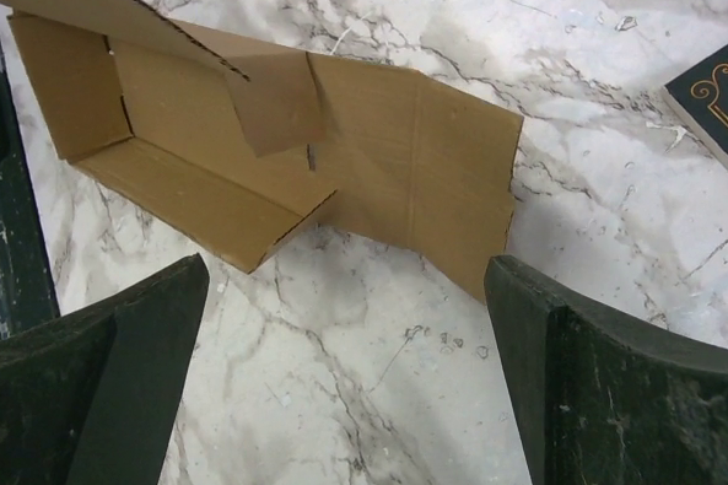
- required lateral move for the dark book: right
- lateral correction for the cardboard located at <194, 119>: left: 92 mm
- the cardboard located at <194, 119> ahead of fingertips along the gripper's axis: 138 mm
